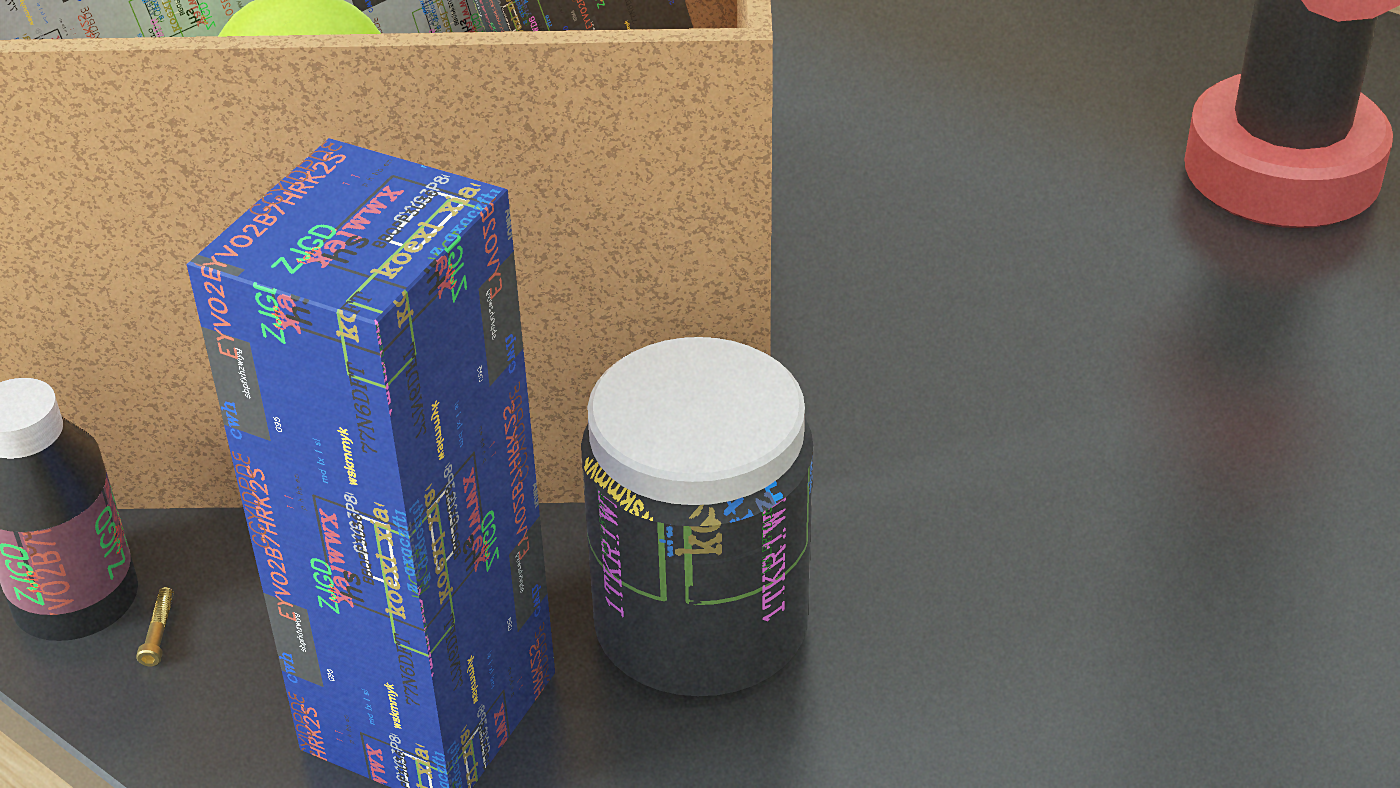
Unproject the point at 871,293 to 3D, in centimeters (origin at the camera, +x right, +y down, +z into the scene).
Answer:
(8.0, -4.7, 93.2)

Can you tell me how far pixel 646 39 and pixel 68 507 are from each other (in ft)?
0.906

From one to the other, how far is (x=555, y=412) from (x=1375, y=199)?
17.32 inches

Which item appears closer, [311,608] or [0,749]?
[311,608]

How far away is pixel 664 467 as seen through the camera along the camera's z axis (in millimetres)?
676

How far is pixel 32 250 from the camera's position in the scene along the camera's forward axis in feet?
2.437

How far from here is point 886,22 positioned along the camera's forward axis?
111.7 cm

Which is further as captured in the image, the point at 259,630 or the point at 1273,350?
the point at 1273,350

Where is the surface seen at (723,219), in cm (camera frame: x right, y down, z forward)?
(0.9, -6.4, 73.4)

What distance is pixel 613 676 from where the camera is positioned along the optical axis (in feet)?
2.485

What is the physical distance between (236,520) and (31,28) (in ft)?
0.696

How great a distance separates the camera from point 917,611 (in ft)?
2.559

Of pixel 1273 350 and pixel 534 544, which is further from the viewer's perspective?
pixel 1273 350

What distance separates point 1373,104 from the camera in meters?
0.983

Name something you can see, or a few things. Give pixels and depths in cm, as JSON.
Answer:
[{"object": "bolt", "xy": [156, 630], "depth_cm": 76.9}, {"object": "bottle", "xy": [57, 521], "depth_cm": 73.8}]

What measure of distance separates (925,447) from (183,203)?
32.4 centimetres

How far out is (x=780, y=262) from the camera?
3.122 feet

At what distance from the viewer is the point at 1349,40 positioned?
917 millimetres
